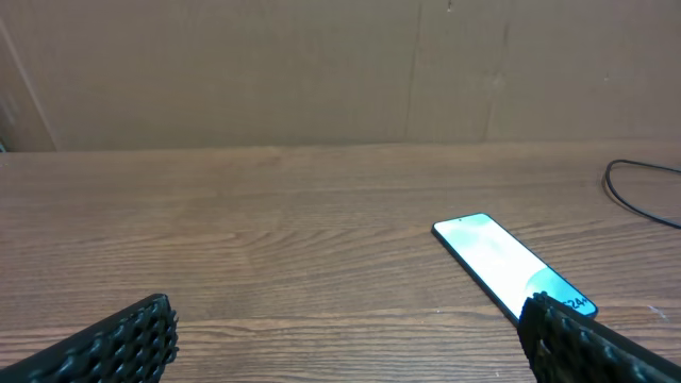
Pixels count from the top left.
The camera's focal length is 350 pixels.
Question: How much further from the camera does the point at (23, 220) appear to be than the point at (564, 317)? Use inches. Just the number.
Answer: 13.5

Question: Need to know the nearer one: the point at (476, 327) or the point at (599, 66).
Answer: point at (476, 327)

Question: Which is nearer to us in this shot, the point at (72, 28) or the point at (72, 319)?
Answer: point at (72, 319)

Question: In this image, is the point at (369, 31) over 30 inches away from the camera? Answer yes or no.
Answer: No.

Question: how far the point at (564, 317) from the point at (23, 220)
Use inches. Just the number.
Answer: 22.0

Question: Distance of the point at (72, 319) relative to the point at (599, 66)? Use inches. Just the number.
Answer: 31.5

